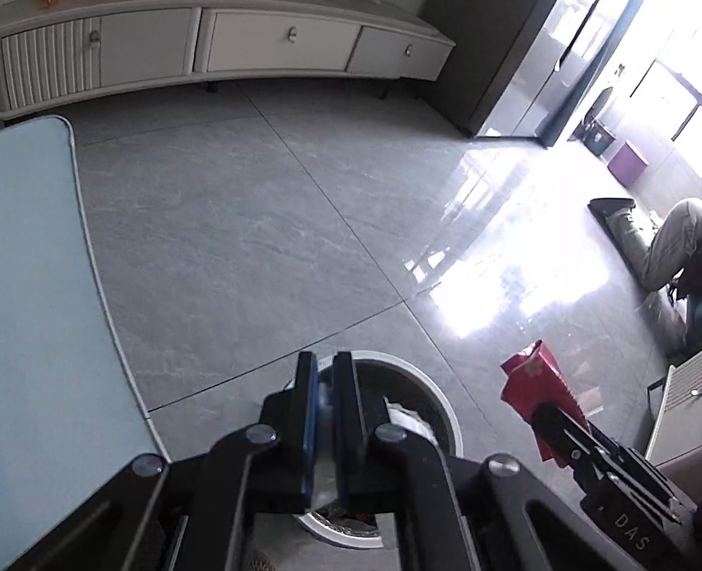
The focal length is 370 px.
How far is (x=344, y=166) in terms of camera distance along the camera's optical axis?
1118mm

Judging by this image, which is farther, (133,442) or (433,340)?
(433,340)

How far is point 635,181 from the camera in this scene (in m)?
2.580

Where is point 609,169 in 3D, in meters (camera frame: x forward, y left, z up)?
(2.752, -2.516, 1.054)

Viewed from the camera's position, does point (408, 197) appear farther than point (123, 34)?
Yes

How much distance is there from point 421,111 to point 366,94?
285 millimetres

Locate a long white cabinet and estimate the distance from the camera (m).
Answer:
(270, 42), 0.976 m

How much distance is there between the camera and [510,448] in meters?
0.766

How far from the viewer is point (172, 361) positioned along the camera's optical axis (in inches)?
23.93

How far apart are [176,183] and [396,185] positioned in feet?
2.246

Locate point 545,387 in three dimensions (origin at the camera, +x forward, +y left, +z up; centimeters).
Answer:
(17.7, -10.8, -5.7)

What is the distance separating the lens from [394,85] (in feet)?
5.518

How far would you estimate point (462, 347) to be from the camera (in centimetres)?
88.4

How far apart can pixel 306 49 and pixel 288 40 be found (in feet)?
0.291

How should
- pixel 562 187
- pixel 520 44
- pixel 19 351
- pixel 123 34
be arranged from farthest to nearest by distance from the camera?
pixel 562 187, pixel 520 44, pixel 123 34, pixel 19 351

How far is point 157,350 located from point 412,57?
4.854ft

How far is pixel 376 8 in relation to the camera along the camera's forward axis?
1.178 m

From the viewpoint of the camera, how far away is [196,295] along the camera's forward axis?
0.698 meters
